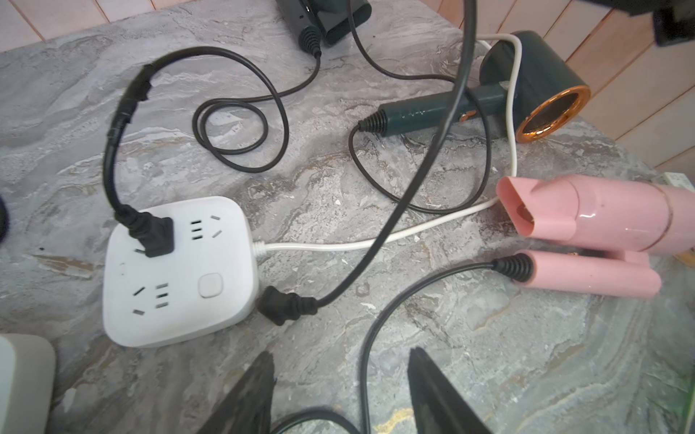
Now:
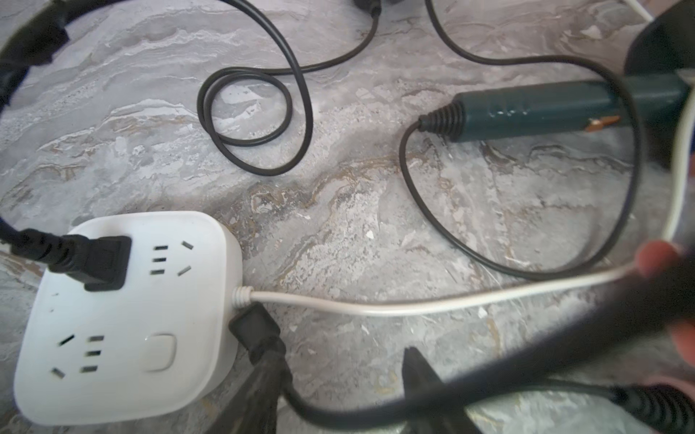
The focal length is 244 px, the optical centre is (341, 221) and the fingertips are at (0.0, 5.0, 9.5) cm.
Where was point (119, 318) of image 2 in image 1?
[176, 270]
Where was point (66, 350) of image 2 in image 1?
[141, 297]
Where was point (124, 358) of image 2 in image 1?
[186, 294]
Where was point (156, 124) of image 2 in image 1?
[159, 146]
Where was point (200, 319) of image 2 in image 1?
[235, 261]
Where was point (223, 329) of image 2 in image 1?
[253, 265]
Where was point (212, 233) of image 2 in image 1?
[232, 208]
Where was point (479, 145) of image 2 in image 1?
[400, 137]
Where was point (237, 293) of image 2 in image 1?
[256, 245]
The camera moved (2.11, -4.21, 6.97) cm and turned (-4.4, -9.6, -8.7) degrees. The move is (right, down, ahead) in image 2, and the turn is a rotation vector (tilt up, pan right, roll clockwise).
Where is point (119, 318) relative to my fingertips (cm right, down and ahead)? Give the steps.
In image 1: (176, 270)
Lens distortion: small
Without the rotation = (176, 270) rotated by (4.4, 9.6, 8.7) degrees = (227, 227)
Shift in x = 227 - 119 = 108 px
Pixels from centre = 227 - 341 = -114 px
Depth = (focal length * move right - pixels from centre * move ahead) / shift = (244 * 2.11 - (-114) * 6.97) / 108 = (514.84 - (-794.58)) / 108 = 1309.42 / 108 = 12.1 cm
Right of the camera ~ -11.0 cm
Down from the camera ~ 4.5 cm
From the fingertips = (right, down, depth) - fingertips = (-11.0, 4.5, 12.1) - (0.0, 5.0, 9.5) = (-11.0, -0.5, 2.6) cm
Would closing now pinch that exact spot? no
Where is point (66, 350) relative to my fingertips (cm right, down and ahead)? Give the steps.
In image 1: (141, 297)
Lens distortion: small
Without the rotation = (141, 297) rotated by (4.4, 9.6, 8.7) degrees = (197, 246)
Shift in x = 197 - 66 = 131 px
Pixels from centre = 197 - 341 = -144 px
Depth = (focal length * move right - pixels from centre * move ahead) / shift = (244 * 2.11 - (-144) * 6.97) / 131 = (514.84 - (-1003.68)) / 131 = 1518.52 / 131 = 11.6 cm
Right of the camera ~ -13.1 cm
Down from the camera ~ 5.8 cm
From the fingertips = (right, down, depth) - fingertips = (-13.1, 5.8, 11.6) - (0.0, 5.0, 9.5) = (-13.1, 0.8, 2.1) cm
Would closing now pinch that exact spot? no
